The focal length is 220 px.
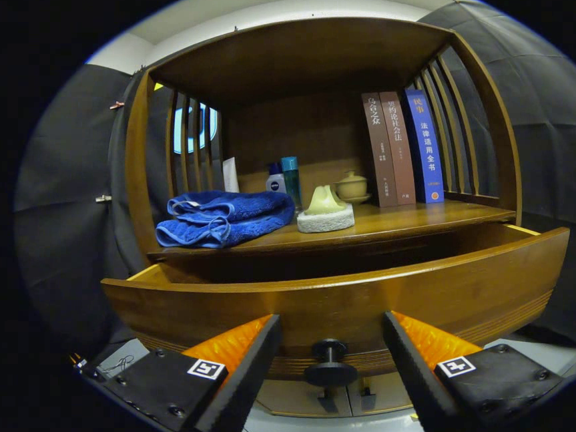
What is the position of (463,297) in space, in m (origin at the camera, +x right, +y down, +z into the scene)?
(0.124, 0.068, 0.109)

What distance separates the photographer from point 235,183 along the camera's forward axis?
20.40 inches

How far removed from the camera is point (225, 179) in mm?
521

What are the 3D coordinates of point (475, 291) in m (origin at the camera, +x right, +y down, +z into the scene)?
(0.134, 0.063, 0.106)

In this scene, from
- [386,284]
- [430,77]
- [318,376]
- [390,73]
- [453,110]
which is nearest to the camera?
[318,376]

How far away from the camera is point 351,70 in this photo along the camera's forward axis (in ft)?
1.254

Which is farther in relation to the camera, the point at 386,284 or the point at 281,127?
the point at 281,127

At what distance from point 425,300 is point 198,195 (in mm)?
380

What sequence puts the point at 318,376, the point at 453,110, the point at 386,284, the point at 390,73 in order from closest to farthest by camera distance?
the point at 318,376 → the point at 386,284 → the point at 453,110 → the point at 390,73

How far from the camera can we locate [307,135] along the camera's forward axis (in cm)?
54.5

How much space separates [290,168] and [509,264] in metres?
0.444

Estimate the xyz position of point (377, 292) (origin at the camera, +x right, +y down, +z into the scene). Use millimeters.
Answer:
(55, 56, 122)

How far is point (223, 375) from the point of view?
6.2 centimetres

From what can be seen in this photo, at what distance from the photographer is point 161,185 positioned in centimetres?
93.3

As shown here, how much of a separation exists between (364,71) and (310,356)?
0.593 m

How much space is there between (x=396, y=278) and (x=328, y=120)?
53.2 centimetres

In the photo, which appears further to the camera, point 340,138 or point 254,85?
point 340,138

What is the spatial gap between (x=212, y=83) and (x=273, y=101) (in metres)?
0.217

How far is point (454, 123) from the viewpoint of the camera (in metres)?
0.286

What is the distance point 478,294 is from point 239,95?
0.636 m

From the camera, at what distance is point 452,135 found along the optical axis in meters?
0.299

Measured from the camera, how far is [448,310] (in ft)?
0.366

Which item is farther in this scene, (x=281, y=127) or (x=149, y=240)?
(x=281, y=127)
